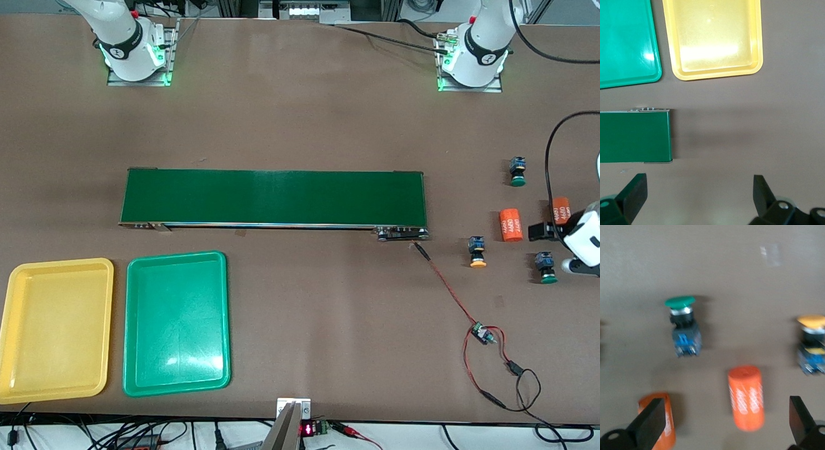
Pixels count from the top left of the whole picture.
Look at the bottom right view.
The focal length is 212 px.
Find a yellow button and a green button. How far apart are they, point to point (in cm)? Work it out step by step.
Yellow button: pixel (813, 344), depth ~ 28.5 cm
Green button: pixel (683, 325), depth ~ 27.9 cm
Offset across the image ~ 17.6 cm
Depth offset = 28.5 - 27.9 = 0.6 cm
Distance = sqrt(offset across the image**2 + depth offset**2) = sqrt(17.6**2 + 0.6**2) = 17.6 cm
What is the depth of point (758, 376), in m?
0.298
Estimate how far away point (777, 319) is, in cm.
30.7
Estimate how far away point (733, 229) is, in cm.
27.7
